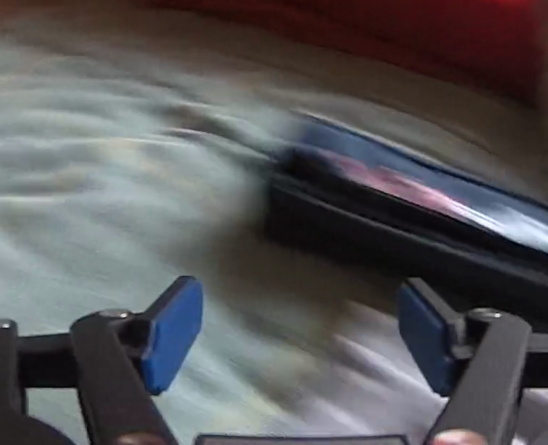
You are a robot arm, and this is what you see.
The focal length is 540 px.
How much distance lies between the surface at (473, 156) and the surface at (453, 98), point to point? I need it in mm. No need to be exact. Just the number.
96

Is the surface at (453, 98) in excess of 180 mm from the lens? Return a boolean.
True

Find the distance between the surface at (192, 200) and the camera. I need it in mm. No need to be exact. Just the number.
271

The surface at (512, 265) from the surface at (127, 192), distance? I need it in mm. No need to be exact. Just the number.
188

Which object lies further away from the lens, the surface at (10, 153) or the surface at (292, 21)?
surface at (292, 21)

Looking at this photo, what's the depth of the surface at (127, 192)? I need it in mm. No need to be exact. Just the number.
271

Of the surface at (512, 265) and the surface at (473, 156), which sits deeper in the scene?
surface at (473, 156)

